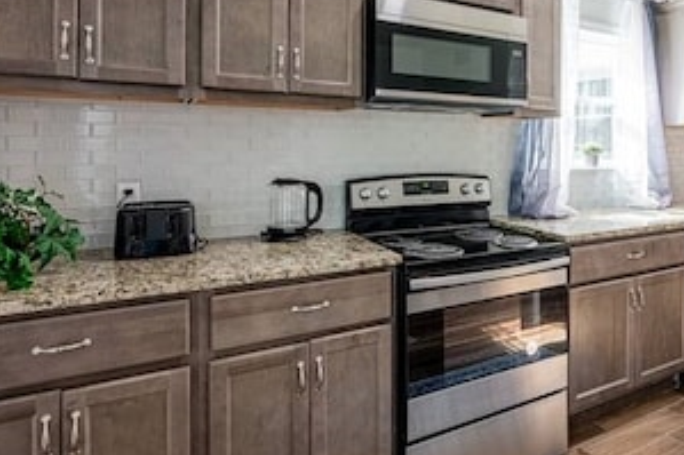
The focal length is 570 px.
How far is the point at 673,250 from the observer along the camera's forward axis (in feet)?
9.10

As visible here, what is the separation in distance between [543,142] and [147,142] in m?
1.93

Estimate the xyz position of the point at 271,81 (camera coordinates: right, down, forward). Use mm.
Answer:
(-238, -552, 2160)

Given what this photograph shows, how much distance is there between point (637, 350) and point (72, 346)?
2403 mm

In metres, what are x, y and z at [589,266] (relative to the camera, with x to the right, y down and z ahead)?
(1.17, 0.18, 2.53)

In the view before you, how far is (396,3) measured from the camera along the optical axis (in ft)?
7.40

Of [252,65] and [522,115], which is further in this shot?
[522,115]

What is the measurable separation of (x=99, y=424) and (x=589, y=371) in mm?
1970

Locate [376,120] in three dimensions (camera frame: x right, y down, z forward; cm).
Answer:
(19, -53, 275)

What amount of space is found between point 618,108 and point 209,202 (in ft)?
8.53

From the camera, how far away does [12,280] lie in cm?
178

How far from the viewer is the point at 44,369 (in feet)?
5.68

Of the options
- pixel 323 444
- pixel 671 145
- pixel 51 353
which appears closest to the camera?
pixel 51 353

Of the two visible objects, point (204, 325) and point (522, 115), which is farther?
point (522, 115)

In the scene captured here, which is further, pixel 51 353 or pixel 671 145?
pixel 671 145

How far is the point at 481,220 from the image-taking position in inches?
115

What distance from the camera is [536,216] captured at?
2995 millimetres

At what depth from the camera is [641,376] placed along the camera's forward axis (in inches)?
108

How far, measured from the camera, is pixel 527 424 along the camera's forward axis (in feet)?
7.72

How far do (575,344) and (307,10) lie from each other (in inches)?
73.5

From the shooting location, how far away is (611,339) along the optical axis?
2.63 metres

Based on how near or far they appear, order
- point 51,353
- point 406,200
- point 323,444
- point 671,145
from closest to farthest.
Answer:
point 51,353, point 323,444, point 406,200, point 671,145

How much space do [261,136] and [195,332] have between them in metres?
1.00
